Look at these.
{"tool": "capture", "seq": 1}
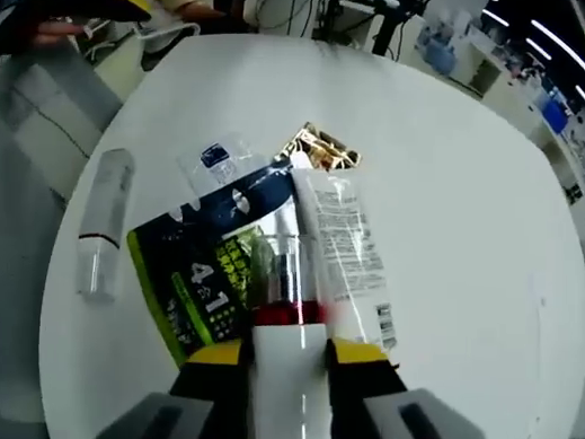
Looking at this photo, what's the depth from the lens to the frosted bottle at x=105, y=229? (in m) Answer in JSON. {"value_m": 0.125}
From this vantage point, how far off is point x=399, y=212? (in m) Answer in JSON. {"value_m": 0.195}
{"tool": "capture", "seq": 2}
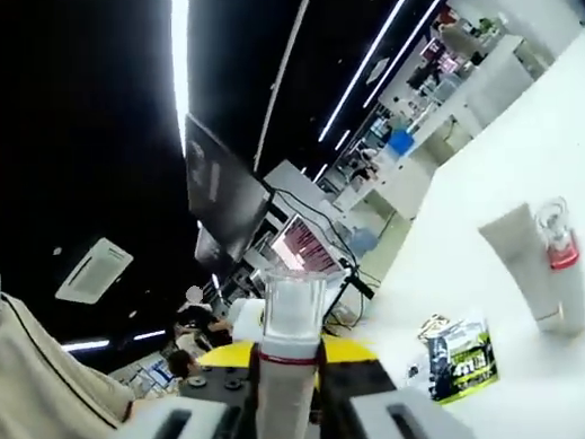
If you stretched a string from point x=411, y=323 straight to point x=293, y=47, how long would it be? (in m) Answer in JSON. {"value_m": 3.273}
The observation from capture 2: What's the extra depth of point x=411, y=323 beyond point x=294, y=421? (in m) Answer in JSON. {"value_m": 0.340}
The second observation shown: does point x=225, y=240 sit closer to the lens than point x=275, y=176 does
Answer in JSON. {"value": true}
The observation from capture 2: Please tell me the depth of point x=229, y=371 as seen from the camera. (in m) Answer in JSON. {"value_m": 0.071}
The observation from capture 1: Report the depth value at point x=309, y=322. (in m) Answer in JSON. {"value_m": 0.105}
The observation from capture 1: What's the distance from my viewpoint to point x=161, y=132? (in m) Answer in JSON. {"value_m": 0.202}
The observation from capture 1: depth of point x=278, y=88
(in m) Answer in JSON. {"value_m": 0.254}
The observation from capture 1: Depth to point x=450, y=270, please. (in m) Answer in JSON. {"value_m": 0.177}
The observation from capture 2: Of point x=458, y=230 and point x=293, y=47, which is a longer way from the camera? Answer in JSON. {"value": "point x=293, y=47"}
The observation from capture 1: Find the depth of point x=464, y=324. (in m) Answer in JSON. {"value_m": 0.155}
